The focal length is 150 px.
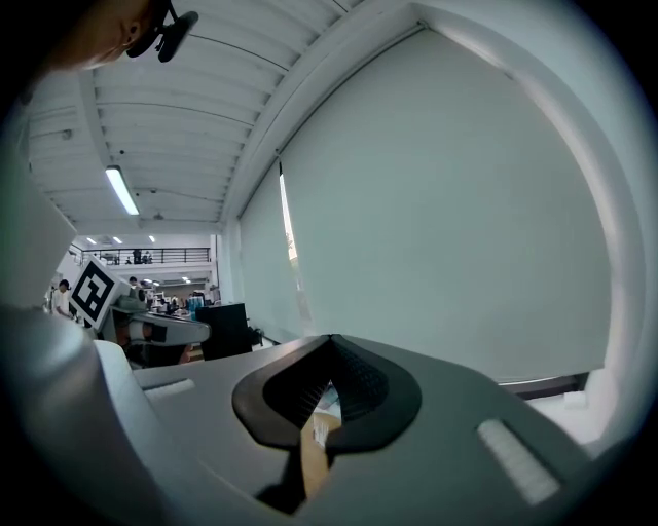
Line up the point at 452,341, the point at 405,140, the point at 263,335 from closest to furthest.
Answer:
1. the point at 452,341
2. the point at 405,140
3. the point at 263,335

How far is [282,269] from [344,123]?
4.365ft

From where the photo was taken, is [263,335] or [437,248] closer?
[437,248]

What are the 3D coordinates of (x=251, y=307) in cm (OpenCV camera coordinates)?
(-131.4, 79.9, 233.3)

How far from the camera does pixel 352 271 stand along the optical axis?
0.87 meters

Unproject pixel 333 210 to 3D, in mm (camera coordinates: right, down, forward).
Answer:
(16, -313, 957)

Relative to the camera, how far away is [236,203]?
7.848ft

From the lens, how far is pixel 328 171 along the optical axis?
3.193 feet

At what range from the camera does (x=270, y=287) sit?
1706 millimetres

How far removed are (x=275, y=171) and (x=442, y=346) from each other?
6.773ft

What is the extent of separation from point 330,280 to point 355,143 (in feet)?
2.88

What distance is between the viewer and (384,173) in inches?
27.28

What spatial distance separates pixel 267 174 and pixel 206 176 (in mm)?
1184

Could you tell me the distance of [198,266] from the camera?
569.9cm

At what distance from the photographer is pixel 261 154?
4.998 ft

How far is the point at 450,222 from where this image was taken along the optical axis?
0.50m

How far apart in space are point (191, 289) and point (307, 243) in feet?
23.81

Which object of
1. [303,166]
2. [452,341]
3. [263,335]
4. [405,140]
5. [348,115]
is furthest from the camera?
[263,335]

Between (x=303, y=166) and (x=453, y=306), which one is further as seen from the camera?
(x=303, y=166)

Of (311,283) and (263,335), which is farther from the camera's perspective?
(263,335)

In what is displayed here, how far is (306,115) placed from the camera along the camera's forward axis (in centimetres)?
111.1

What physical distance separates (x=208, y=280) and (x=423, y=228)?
793.3 cm

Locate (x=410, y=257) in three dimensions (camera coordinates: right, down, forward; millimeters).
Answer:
(345, -9, 629)
